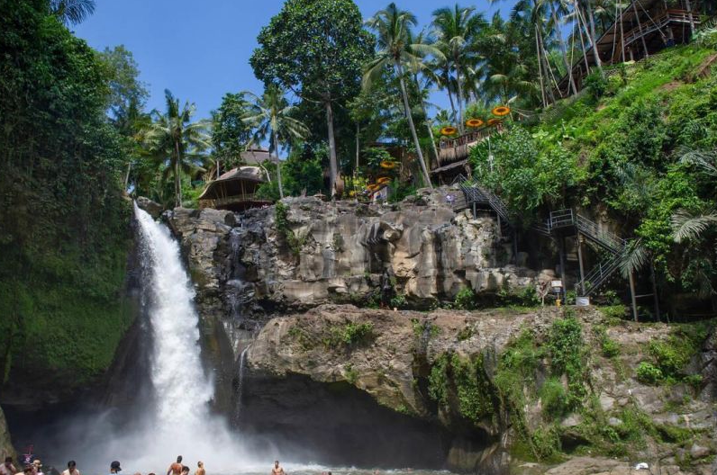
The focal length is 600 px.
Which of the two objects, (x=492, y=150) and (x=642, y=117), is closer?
(x=642, y=117)

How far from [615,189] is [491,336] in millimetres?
9922

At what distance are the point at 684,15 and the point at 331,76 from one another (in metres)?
24.8

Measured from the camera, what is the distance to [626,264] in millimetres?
24364

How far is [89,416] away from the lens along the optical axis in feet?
92.2

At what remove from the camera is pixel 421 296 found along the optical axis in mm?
29892

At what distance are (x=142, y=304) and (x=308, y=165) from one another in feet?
75.6

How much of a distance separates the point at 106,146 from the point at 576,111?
90.4 feet

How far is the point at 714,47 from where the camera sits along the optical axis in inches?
1400

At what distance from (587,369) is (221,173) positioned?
4118 centimetres

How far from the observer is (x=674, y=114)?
93.2ft

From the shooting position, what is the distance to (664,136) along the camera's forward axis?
27392 mm

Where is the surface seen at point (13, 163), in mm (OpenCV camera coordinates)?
(-14682, -3169, 24913)

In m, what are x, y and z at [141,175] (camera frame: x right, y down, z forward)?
(-18.21, -5.19, 49.51)

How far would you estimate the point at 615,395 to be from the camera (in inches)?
828

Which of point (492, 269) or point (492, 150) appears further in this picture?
point (492, 150)

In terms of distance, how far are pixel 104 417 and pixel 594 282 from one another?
77.6 ft

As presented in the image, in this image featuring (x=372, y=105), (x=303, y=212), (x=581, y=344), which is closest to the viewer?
(x=581, y=344)

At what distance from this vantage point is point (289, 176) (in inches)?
1997

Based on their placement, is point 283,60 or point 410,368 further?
point 283,60

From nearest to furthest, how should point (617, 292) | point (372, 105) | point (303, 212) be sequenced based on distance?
point (617, 292) < point (303, 212) < point (372, 105)

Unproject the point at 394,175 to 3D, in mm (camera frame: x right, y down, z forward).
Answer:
(3015, -5137, 49943)

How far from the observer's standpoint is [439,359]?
2416 cm
